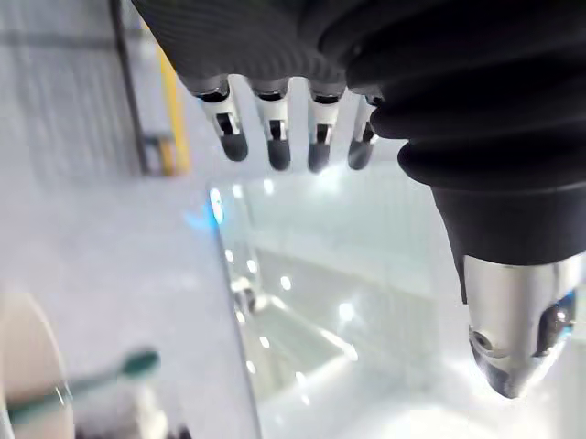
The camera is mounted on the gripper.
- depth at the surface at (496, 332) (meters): 0.103
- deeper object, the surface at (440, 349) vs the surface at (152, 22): surface at (440, 349)
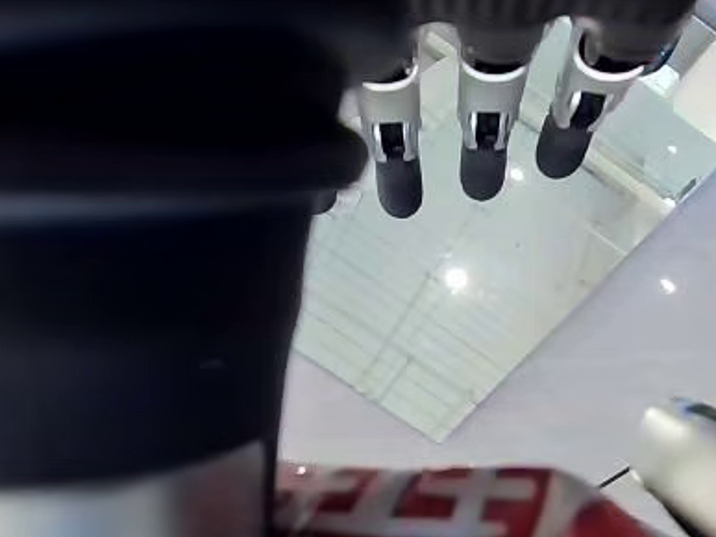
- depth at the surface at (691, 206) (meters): 0.479
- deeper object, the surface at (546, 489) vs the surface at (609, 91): surface at (609, 91)
